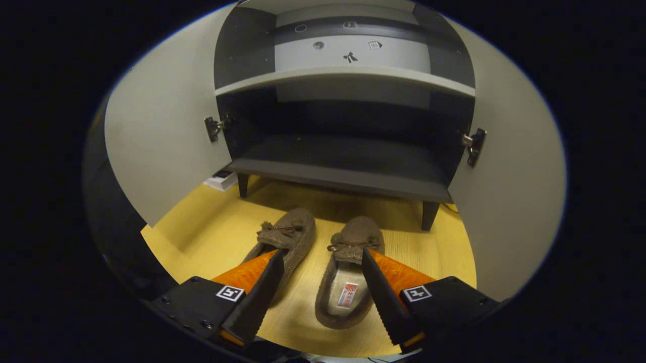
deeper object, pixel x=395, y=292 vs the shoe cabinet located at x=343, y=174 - the shoe cabinet located at x=343, y=174
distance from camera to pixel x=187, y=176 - 22.3cm
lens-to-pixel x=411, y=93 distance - 34.0cm
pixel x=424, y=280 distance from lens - 7.4cm
